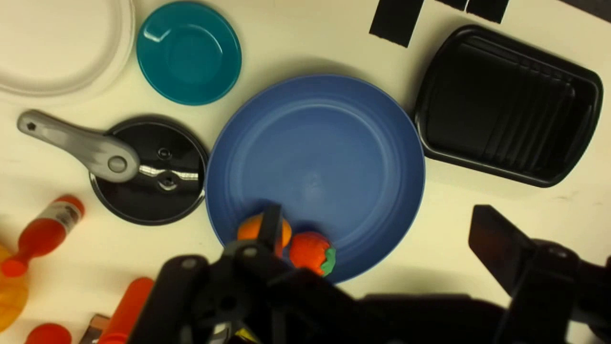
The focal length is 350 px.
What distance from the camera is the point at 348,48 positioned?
0.39 metres

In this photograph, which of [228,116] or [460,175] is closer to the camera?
[228,116]

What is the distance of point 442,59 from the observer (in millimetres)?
392

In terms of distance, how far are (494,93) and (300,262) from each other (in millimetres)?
317

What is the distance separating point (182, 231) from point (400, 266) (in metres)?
0.29

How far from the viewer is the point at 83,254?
1.274 ft

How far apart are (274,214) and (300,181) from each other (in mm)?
267

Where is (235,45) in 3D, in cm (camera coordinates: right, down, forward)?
(-7.3, -13.1, 35.8)

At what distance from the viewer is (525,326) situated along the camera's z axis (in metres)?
0.07

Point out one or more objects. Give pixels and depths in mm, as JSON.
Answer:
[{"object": "black tray", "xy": [506, 105], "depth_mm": 446}, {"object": "black lid", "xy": [148, 191], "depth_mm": 376}, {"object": "blue plate", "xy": [315, 157], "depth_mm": 411}]

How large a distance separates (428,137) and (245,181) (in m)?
0.22

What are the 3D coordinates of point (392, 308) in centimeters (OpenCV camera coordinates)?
(2.2, 3.5, 8.9)

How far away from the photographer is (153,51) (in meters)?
0.34

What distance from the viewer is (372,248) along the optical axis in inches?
17.47

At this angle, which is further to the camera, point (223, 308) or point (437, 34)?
point (437, 34)

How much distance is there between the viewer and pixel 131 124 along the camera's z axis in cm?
35.3

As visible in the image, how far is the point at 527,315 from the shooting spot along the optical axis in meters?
0.08

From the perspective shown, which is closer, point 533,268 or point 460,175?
point 533,268
